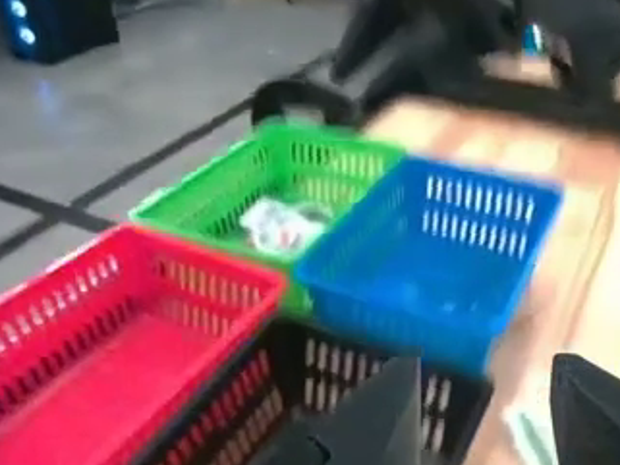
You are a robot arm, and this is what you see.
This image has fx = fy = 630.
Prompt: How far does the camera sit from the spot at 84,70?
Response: about 3.18 m

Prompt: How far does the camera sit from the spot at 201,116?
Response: about 2.70 m

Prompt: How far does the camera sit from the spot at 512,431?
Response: about 0.29 m

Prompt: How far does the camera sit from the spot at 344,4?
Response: about 4.02 m

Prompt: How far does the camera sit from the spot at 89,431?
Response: about 0.32 m

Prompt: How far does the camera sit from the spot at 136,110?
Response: about 2.78 m

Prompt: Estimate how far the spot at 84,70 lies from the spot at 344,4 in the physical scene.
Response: about 1.64 m

